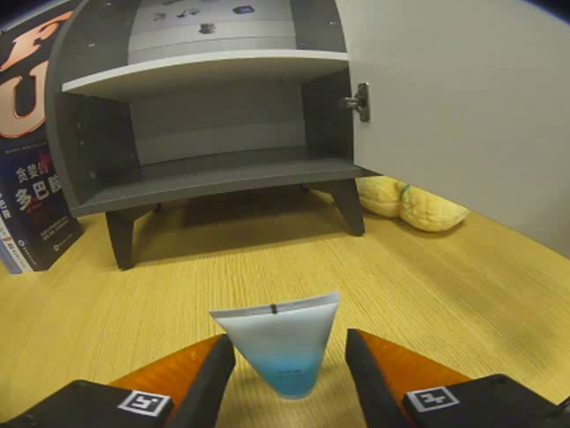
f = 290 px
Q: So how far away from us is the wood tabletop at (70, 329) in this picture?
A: 9.1 in
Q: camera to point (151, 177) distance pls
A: 16.3 in
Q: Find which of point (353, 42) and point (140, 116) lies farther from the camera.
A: point (140, 116)
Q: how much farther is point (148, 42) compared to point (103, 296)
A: 6.4 in
